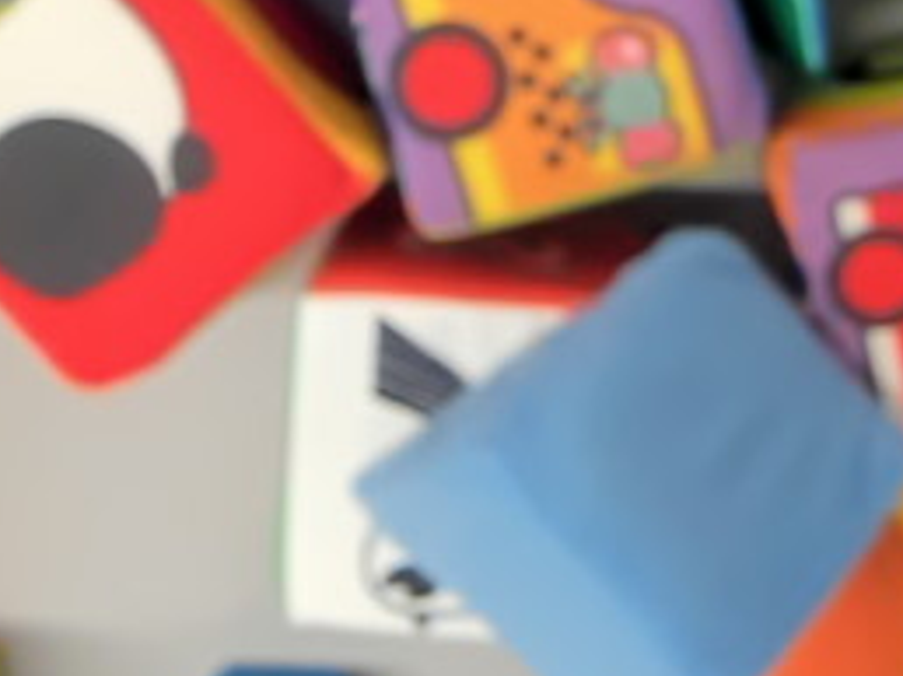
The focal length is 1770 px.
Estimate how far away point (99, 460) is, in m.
0.471
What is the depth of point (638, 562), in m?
0.341
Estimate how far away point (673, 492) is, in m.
0.346
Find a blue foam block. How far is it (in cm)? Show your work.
Pixel: (659, 492)
Edge pixels: (499, 632), (826, 352)
Apparent span = √((826 - 499)² + (632 - 352)²) = 430 px
Actual span ≈ 8.9 cm
Distance = focal length × actual span / apparent span = 1770 × 8.9 / 430 = 36.6 cm
